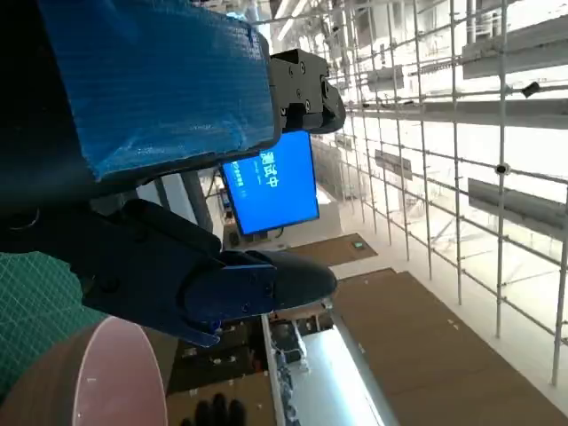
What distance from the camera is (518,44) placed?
2335mm

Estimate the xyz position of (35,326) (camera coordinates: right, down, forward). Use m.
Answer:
(-0.250, 0.112, 0.347)

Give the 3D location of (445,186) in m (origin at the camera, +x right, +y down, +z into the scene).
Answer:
(1.612, -0.281, 3.428)

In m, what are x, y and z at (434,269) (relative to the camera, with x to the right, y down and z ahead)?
(1.631, 0.583, 3.733)

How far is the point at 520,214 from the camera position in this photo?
2.699 m

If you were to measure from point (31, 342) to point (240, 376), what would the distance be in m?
2.468

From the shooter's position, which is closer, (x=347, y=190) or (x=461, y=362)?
(x=461, y=362)

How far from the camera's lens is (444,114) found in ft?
10.573

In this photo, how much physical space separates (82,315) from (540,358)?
306.1 cm

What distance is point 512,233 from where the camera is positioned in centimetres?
285.0

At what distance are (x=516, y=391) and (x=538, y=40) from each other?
2243mm

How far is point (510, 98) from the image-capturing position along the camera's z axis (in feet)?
8.273

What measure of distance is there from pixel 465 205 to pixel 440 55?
4.631 feet

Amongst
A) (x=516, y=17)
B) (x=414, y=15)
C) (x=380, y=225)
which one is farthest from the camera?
(x=380, y=225)

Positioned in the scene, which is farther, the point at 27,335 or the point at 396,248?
the point at 396,248

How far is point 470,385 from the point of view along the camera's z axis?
226.4 centimetres

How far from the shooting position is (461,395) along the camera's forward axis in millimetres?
2201

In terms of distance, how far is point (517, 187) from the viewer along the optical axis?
2.693 m

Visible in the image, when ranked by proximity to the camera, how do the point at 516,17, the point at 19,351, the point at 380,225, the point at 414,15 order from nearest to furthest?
the point at 19,351
the point at 516,17
the point at 414,15
the point at 380,225

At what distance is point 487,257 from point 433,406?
159.6cm

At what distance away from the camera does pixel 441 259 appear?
3.708 m

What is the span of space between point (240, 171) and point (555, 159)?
227.4 centimetres

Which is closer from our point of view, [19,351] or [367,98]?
[19,351]
